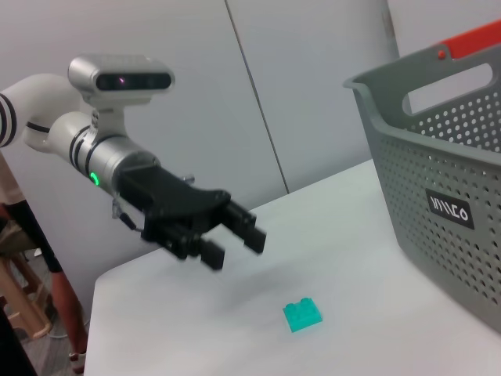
Q1. Estimate the distance between the camera and the wooden stool located at (28, 316). Use feet.
A1. Around 8.0 ft.

Q2. Not the length, the width: how wide is the small green block located at (303, 313), in feet?
A2. Around 0.1 ft.

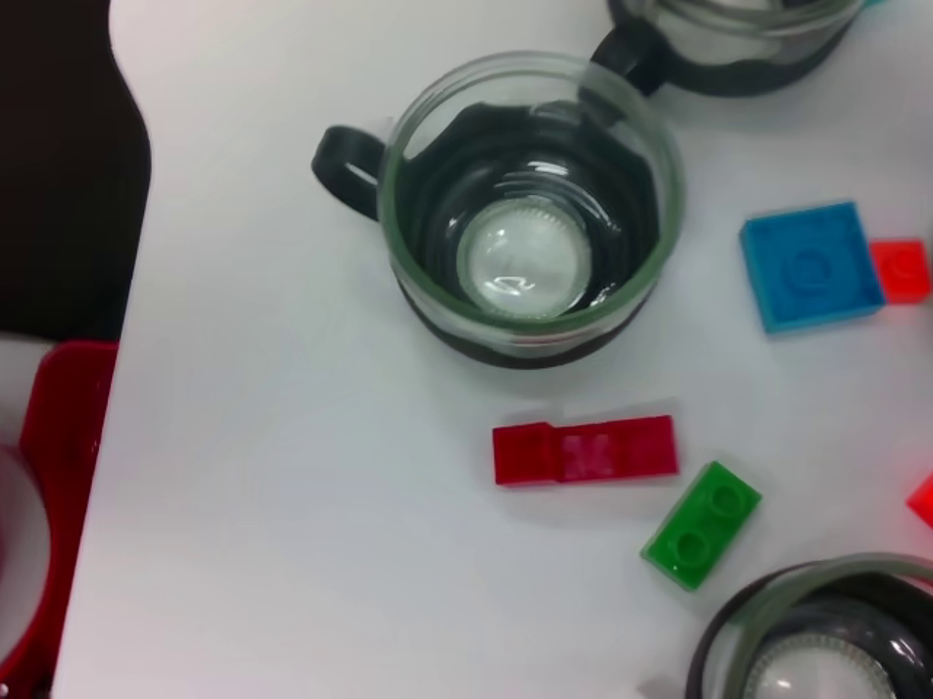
Q3. Estimate the distance between the camera and the small green block located at (710, 513). Use feet.
A3. Around 0.8 ft.

